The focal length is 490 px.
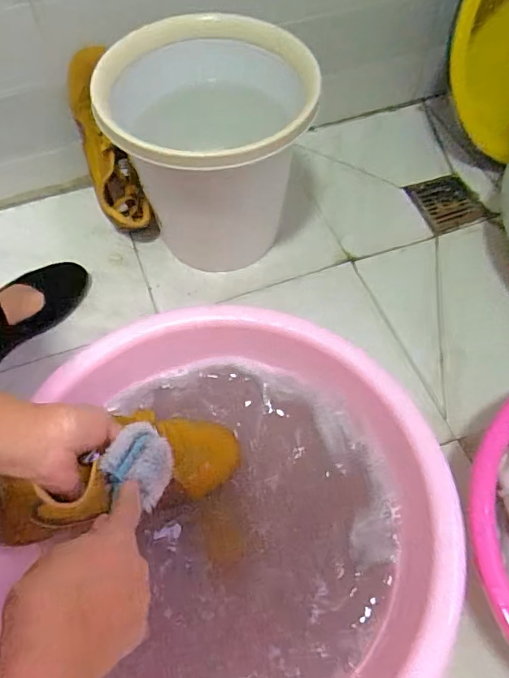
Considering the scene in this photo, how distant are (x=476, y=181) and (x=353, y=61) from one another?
0.281 meters

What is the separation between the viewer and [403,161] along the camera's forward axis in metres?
0.845

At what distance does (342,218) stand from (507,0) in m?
0.435

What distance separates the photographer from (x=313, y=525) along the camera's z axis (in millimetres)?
507

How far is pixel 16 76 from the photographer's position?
2.117ft

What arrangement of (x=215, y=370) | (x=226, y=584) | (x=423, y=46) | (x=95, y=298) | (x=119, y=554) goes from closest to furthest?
1. (x=119, y=554)
2. (x=226, y=584)
3. (x=215, y=370)
4. (x=95, y=298)
5. (x=423, y=46)

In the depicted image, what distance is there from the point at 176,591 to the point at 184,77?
60.4 centimetres

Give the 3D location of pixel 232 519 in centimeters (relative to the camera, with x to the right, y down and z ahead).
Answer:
(-2.3, 18.8, 51.6)

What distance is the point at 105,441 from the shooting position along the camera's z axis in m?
0.430

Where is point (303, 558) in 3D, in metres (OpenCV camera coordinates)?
(0.049, 0.218, 0.493)

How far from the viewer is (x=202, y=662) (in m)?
0.444

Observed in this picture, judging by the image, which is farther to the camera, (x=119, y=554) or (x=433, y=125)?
(x=433, y=125)

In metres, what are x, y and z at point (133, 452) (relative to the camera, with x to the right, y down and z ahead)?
(-0.105, 0.099, 0.430)

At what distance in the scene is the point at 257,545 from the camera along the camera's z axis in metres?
0.504

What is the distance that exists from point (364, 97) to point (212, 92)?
13.58 inches

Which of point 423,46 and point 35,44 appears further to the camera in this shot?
point 423,46

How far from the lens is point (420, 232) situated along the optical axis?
0.785 metres

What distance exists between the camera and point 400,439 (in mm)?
502

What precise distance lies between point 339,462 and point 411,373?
0.207 m

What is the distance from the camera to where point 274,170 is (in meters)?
0.641

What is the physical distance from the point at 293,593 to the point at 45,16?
71.5 centimetres

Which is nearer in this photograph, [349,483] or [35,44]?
[349,483]

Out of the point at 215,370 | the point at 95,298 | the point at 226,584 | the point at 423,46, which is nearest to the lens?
the point at 226,584
